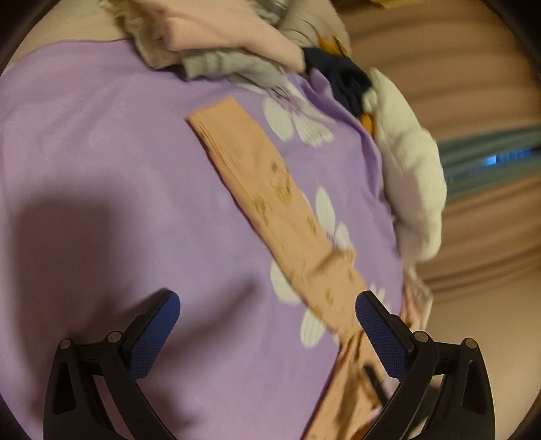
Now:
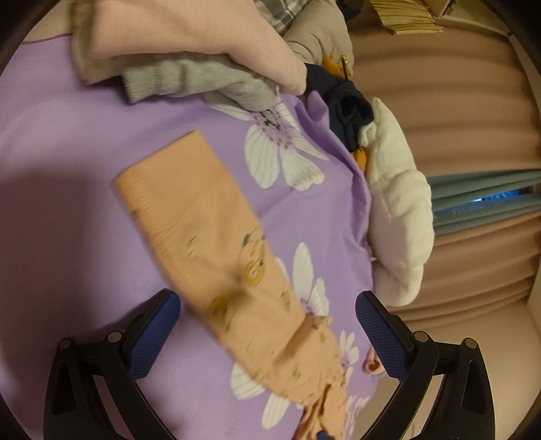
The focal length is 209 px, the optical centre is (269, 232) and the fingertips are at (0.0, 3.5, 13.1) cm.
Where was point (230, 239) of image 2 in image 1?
[262, 162]
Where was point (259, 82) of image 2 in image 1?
[267, 64]
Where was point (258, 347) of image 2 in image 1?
[292, 252]
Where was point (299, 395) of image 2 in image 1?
[333, 319]
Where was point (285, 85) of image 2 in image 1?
[287, 65]
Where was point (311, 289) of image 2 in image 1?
[335, 229]
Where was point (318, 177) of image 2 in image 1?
[328, 136]
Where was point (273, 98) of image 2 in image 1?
[280, 76]
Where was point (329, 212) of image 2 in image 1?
[343, 166]
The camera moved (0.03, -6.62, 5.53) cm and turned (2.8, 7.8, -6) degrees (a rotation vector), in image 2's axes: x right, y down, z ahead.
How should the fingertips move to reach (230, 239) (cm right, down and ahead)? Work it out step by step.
In image 1: (262, 162)
Lens distortion: small
With the camera's turn undone = (262, 162) rotated by (-2.8, -7.8, 6) degrees = (240, 171)
Disparity in y = 171 − 239 = -68 px
Pixels from centre = 171 − 232 = -61 px
Depth = (focal length × move down − pixels from centre × move ahead) ÷ disparity = (209 × (-6.62) − (-61) × 5.53) ÷ (-68) = (-1383.58 − (-337.33)) ÷ (-68) = -1046.25 ÷ (-68) = 15.4 cm
Right of the camera = (x − centre x) × depth ÷ focal length = (230 − 269) × 15.4 ÷ 209 = -2.9 cm
Down from the camera = (y − centre y) × depth ÷ focal length = (239 − 232) × 15.4 ÷ 209 = 0.5 cm
Offset = (right, down, depth) − fingertips = (-2.9, 0.5, 15.4) − (0.0, 3.5, 13.1) = (-2.9, -3.0, 2.3) cm
Between the fingers? no
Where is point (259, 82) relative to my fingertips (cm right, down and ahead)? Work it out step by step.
In image 1: (267, 64)
Lens distortion: too large to triangulate
Estimated depth ≈ 15.0 cm
Right of the camera ≈ -0.9 cm
Down from the camera ≈ -13.2 cm
Offset = (right, down, depth) − fingertips = (-0.9, -13.2, 15.0) − (0.0, 3.5, 13.1) = (-0.9, -16.7, 1.9) cm
Between the fingers? no
